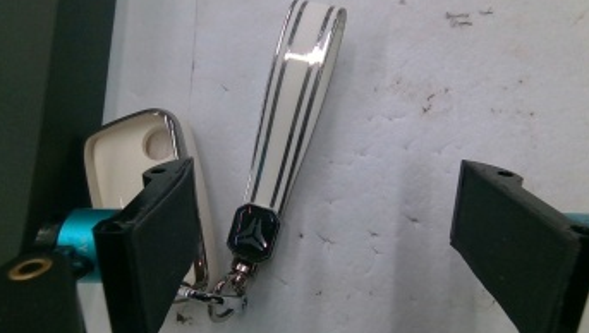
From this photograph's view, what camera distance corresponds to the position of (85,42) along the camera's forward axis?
5.46 inches

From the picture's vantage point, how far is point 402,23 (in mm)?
137

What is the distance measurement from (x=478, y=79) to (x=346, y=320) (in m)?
0.09

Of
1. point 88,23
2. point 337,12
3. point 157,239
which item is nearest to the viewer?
point 157,239

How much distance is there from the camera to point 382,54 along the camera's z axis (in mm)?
136

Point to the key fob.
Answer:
(134, 177)

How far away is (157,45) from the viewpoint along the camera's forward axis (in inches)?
5.93

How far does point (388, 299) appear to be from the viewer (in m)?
0.12

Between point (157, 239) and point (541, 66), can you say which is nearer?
point (157, 239)

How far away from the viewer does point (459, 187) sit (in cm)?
9.7

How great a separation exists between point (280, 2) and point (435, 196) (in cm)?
9.3

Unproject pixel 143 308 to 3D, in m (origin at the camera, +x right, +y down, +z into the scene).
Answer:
(-0.028, 0.026, 0.069)

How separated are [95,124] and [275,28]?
8.0 centimetres

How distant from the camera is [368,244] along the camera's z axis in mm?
128

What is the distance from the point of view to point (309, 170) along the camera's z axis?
0.14 meters

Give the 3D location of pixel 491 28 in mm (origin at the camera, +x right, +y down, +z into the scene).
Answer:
(70, -49, 132)

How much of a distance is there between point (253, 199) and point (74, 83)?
7.8 cm
